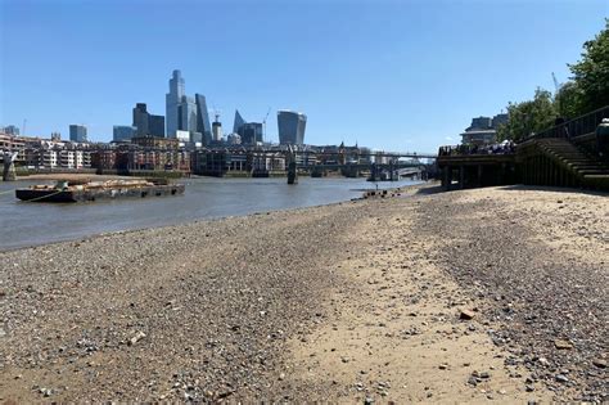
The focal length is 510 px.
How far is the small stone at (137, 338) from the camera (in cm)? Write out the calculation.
Endpoints: (127, 344), (144, 332)
Actual span ≈ 35.1 cm
Span in the image = sqrt((144 - 127)^2 + (344 - 332)^2) = 21 px
Depth = focal length * actual span / span in the image = 510 * 35.1 / 21 = 852.4 cm
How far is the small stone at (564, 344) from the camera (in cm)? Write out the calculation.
Endpoints: (554, 343), (572, 345)
Actual span ≈ 23.3 cm
Span in the image = sqrt((572 - 554)^2 + (345 - 343)^2) = 18 px
Depth = focal length * actual span / span in the image = 510 * 23.3 / 18 = 660.2 cm
